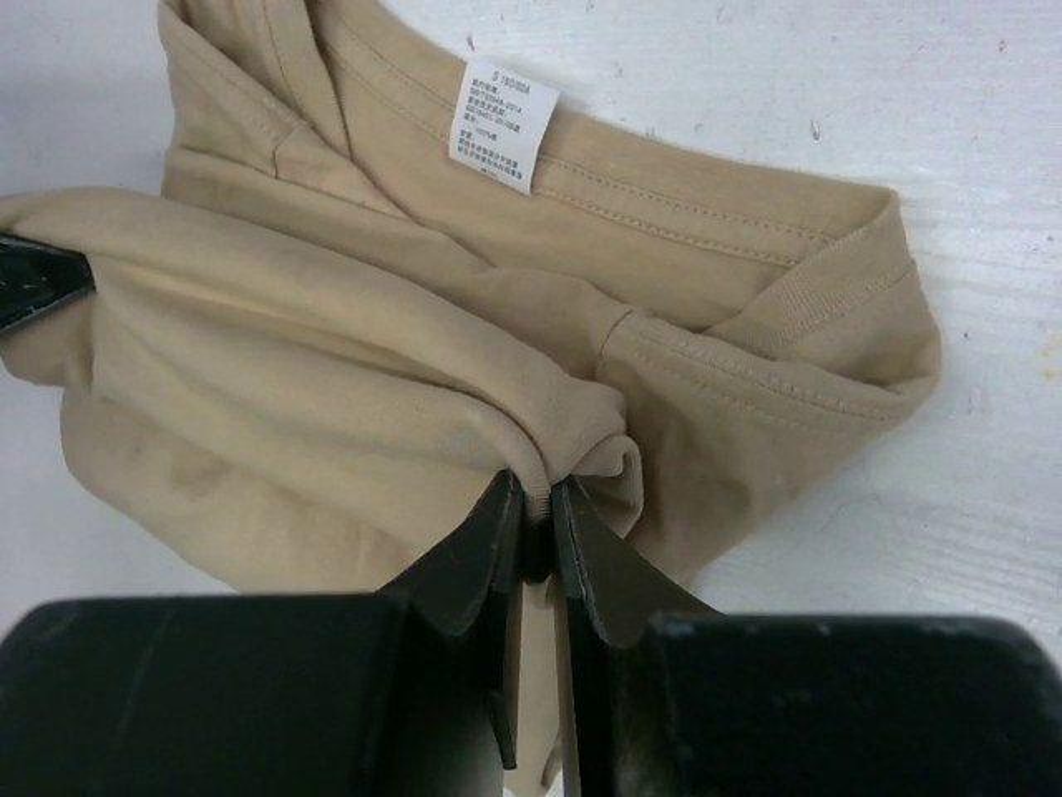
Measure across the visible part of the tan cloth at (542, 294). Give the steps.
Physical size: about 24.0 cm
Edges: (97, 294), (921, 294)
Size in pixels = 921 - 97 = 824 px
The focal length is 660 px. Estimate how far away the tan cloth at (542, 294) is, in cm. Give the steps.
Depth = focal length * physical size / size in pixels = 660 * 24.0 / 824 = 19.2 cm
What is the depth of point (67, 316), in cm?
21.5
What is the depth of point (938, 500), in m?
0.172
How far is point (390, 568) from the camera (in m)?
0.190
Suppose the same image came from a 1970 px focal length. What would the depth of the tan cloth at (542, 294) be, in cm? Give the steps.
Depth = focal length * physical size / size in pixels = 1970 * 24.0 / 824 = 57.4 cm
